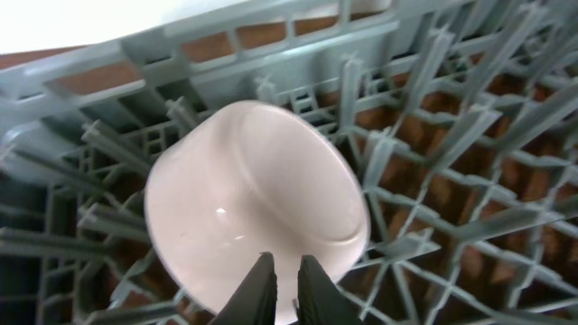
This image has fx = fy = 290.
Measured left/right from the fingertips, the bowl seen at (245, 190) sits 20 mm left.
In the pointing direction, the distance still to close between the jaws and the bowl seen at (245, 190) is 50 mm.
